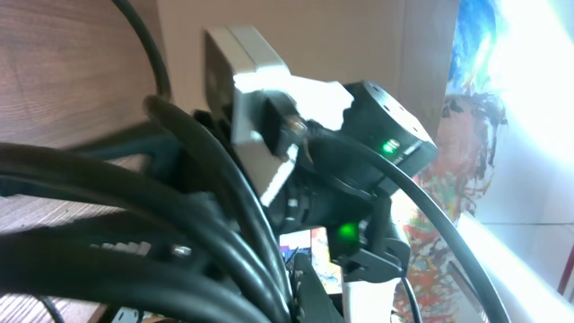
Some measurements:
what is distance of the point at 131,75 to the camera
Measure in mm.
628
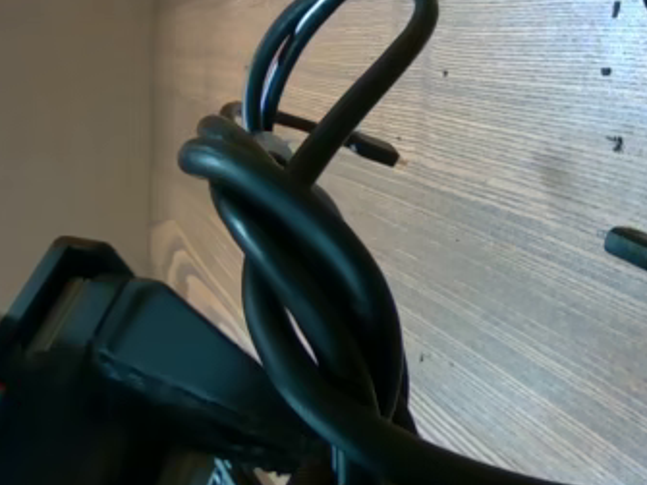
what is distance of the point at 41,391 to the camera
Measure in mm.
130
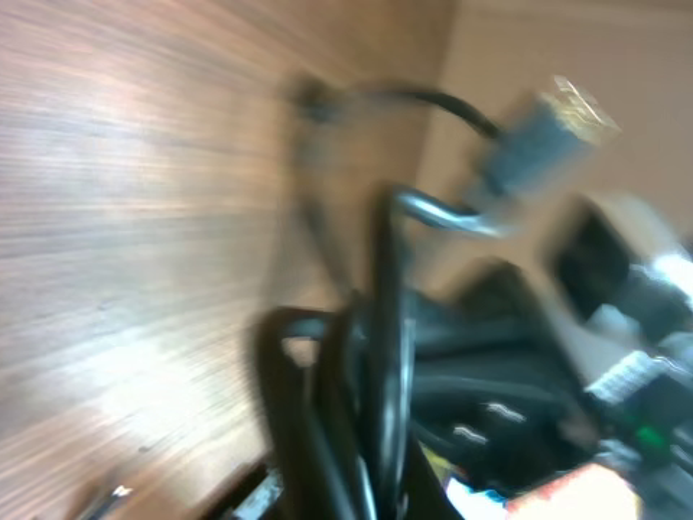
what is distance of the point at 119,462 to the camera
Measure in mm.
376
